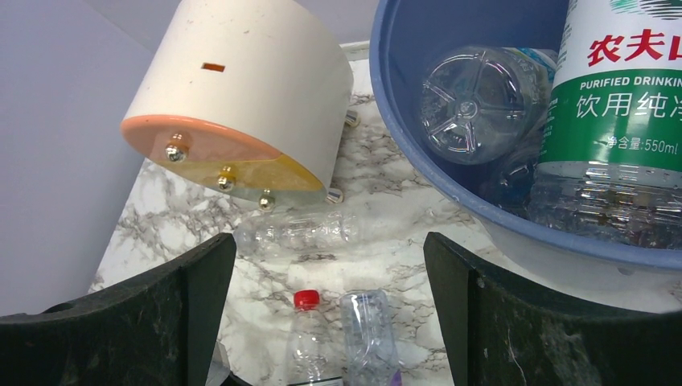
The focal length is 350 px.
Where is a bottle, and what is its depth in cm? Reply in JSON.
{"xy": [365, 314], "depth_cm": 42.2}
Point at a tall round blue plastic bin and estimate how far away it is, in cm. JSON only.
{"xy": [425, 27], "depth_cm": 22.2}
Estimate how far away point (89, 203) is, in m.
0.73
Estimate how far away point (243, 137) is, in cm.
31.6
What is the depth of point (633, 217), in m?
0.14
